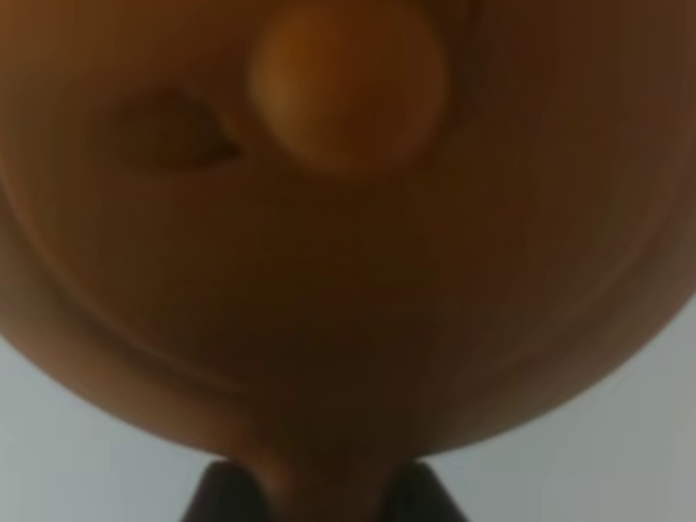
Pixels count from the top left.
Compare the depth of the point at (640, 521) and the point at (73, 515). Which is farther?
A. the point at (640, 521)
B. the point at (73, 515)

B. the point at (73, 515)

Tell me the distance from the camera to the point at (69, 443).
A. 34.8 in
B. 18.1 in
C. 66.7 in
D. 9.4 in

B. 18.1 in

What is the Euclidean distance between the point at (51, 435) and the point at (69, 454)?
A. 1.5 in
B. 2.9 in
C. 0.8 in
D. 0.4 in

D. 0.4 in

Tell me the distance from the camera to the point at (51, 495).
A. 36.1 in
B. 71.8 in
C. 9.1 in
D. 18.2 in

D. 18.2 in

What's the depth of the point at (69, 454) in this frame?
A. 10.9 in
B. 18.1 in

B. 18.1 in

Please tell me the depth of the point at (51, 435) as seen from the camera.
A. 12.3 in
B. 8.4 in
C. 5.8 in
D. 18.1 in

D. 18.1 in

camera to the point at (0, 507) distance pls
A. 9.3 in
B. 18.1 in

B. 18.1 in

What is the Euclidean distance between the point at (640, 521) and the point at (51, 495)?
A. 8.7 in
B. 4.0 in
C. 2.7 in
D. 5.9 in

A. 8.7 in

